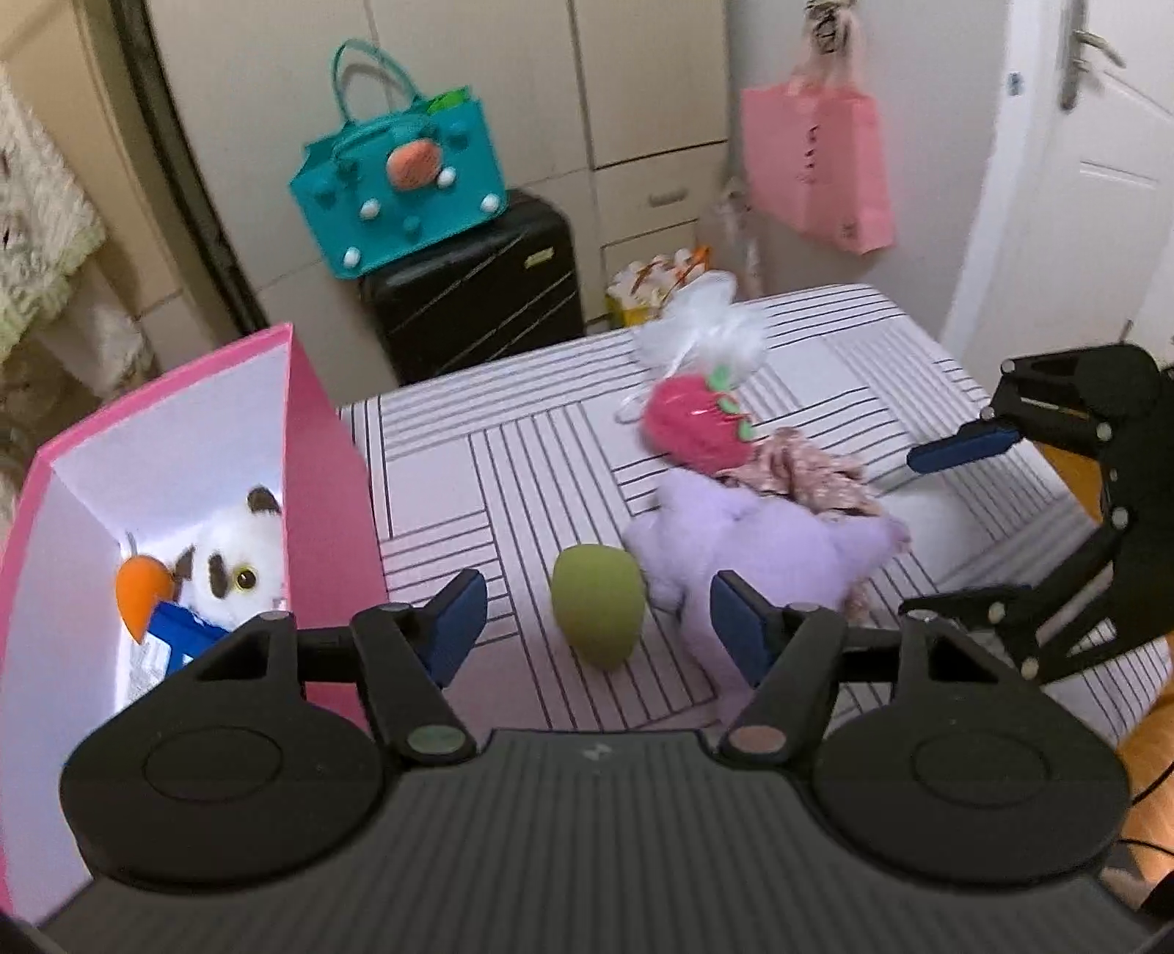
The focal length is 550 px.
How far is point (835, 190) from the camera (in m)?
0.758
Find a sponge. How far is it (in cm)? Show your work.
Pixel: (596, 602)
Edges: (598, 544), (598, 669)
Span in the image = 669 - 544 = 125 px
True span ≈ 5.4 cm
Distance = focal length × true span / span in the image = 550 × 5.4 / 125 = 23.8 cm
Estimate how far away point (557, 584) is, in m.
0.226
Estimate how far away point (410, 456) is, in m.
0.324
